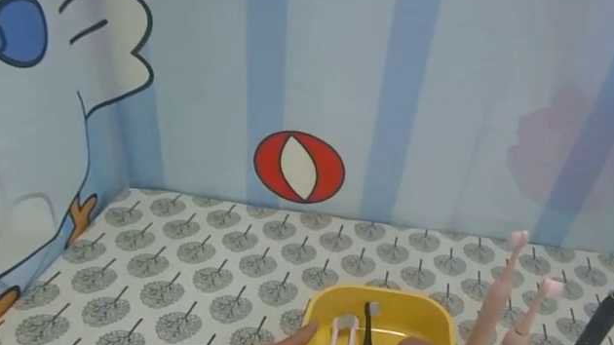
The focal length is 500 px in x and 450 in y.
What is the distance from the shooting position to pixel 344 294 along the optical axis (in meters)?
0.582

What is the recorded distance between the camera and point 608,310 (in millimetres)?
511

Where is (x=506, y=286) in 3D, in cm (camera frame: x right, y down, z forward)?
(21.2, 13.4, 50.7)

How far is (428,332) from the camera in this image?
1.855 ft

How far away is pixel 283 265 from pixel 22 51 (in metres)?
0.392

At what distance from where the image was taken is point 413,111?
0.693m

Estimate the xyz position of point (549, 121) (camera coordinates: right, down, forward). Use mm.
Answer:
(336, -80, 664)

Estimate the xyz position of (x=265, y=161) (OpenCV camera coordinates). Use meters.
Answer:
(-0.061, -0.018, 0.797)

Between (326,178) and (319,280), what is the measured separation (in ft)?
0.610

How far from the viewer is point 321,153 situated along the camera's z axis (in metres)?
0.768

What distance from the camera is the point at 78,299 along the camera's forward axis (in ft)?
2.073

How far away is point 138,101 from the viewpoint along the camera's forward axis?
77.7 centimetres

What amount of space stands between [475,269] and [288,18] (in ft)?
1.521

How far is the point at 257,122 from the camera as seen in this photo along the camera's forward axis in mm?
759

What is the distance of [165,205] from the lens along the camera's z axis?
2.650 ft

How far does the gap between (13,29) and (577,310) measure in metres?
0.748
